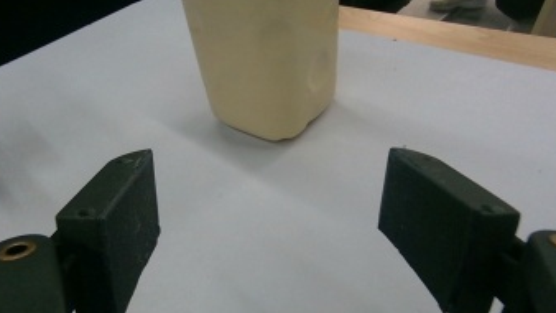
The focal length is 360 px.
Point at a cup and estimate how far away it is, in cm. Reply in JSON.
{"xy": [264, 55], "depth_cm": 21.4}
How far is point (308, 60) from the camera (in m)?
0.23
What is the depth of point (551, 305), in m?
0.06
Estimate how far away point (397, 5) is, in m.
1.79
